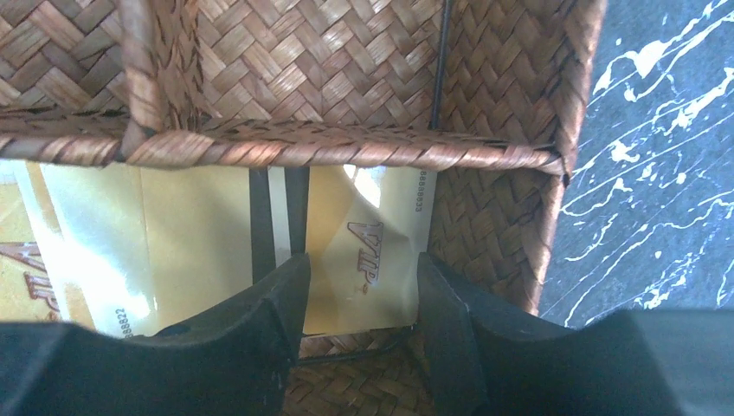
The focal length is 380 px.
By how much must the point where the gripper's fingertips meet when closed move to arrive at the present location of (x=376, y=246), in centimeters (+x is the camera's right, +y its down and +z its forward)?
(1.1, -0.3, 1.3)

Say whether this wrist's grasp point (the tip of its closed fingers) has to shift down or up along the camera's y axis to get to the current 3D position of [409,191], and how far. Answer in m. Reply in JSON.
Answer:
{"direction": "up", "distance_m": 0.026}

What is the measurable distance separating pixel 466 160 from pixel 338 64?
8.3 cm

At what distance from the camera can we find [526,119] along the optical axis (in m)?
0.107

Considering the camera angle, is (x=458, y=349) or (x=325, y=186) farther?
(x=325, y=186)

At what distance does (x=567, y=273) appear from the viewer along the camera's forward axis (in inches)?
8.49

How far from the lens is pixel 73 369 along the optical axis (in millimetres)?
34

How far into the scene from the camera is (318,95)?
14.6 centimetres

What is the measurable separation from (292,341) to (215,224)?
55 mm

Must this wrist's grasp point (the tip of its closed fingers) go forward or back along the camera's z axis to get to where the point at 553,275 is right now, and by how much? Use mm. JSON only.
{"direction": "forward", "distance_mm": 63}

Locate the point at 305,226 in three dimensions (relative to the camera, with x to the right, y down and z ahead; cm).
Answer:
(-2.5, 0.6, 15.1)

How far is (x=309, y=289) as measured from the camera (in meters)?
0.159

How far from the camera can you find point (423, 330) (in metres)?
0.126

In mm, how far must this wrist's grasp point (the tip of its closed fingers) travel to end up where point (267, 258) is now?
32

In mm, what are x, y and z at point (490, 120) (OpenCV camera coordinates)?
(41, -31, 126)

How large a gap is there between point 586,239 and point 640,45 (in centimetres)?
10.3

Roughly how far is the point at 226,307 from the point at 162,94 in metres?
0.049

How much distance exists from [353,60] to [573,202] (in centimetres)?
14.0

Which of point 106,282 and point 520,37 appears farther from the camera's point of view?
point 106,282

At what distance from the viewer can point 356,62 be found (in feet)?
0.483

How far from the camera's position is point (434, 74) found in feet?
0.517

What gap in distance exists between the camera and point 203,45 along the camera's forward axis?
0.426 ft

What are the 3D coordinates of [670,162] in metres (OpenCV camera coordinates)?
(0.176, -0.029, 0.216)

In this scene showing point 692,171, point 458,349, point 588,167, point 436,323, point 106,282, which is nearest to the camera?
point 458,349

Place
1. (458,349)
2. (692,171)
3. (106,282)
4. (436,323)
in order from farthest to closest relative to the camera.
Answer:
(692,171) > (106,282) > (436,323) > (458,349)

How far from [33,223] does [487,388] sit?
0.142 meters

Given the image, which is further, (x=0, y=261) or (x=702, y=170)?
(x=702, y=170)
